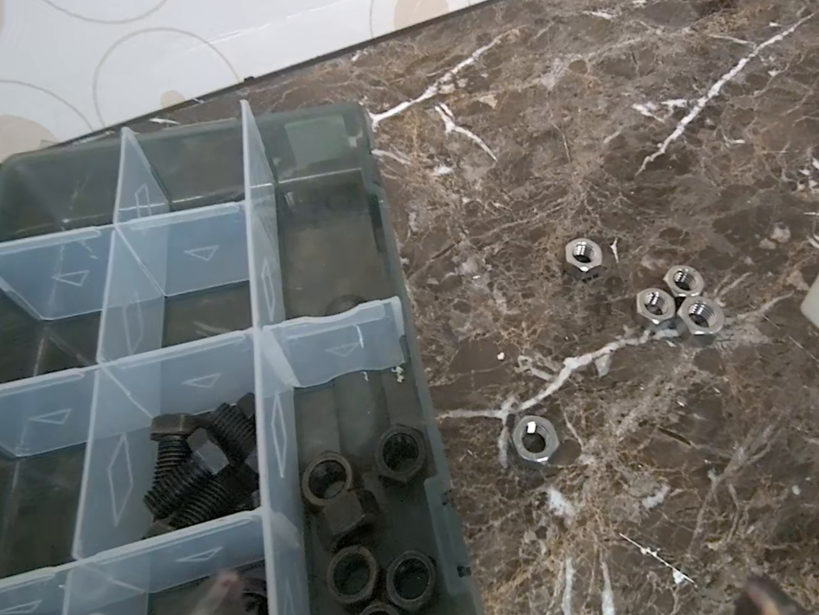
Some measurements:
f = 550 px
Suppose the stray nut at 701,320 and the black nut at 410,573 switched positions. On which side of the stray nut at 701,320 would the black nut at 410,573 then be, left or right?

right

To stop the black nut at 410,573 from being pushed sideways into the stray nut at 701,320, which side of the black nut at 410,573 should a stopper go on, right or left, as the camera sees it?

right

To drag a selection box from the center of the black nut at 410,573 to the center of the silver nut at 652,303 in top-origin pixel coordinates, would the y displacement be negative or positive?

negative

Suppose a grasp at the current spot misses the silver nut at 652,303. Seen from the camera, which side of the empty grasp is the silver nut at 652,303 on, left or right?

right

